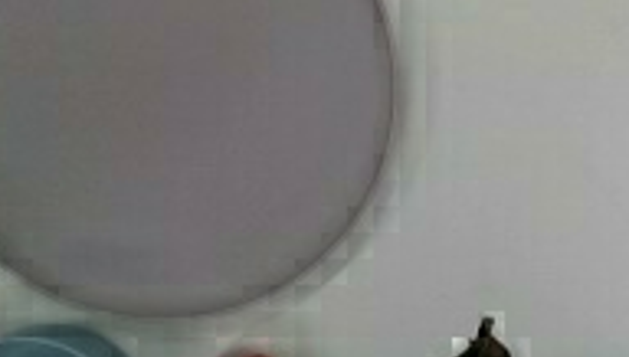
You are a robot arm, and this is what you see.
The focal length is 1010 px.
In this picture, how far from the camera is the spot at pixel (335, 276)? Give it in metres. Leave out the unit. 0.545
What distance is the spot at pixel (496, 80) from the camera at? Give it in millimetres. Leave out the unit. 537
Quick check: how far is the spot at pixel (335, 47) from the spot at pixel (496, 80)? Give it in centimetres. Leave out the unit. 8.8
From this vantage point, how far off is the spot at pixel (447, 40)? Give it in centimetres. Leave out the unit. 54.1
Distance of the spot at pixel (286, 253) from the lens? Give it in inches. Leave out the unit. 21.0
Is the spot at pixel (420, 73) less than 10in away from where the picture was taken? No
